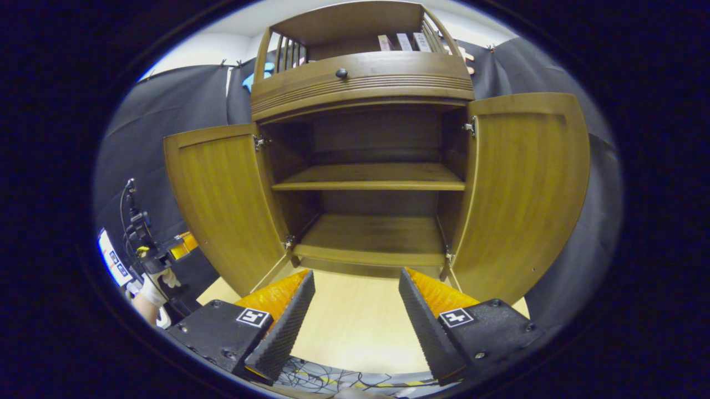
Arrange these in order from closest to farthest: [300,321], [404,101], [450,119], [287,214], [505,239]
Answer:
[300,321] < [505,239] < [404,101] < [450,119] < [287,214]

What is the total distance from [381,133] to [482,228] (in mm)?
533

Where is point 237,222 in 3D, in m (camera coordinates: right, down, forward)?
(-0.288, 0.052, 0.359)

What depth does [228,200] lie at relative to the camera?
330mm

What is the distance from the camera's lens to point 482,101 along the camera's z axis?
0.198 m

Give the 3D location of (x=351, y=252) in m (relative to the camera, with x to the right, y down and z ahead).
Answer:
(-0.016, 0.188, 0.576)

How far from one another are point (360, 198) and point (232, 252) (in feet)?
1.906

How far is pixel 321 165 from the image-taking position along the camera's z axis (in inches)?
28.30

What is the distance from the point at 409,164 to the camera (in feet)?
1.968

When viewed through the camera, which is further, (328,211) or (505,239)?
(328,211)

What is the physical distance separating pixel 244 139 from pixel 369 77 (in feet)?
1.102

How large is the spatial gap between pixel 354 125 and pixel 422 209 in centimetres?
50.1

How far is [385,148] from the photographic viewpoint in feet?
2.177

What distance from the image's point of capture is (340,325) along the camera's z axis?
0.396m

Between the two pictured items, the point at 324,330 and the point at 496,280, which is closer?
the point at 496,280

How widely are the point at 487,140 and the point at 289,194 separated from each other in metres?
0.590

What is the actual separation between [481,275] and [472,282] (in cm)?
4.5

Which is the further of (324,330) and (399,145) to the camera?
(399,145)

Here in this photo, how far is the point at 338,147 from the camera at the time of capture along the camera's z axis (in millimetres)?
700

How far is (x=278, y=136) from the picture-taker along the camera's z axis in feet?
1.590

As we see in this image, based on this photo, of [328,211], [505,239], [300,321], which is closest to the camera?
[300,321]

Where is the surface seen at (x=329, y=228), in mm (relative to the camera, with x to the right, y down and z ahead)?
(-112, 120, 739)

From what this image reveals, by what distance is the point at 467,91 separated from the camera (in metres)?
0.241
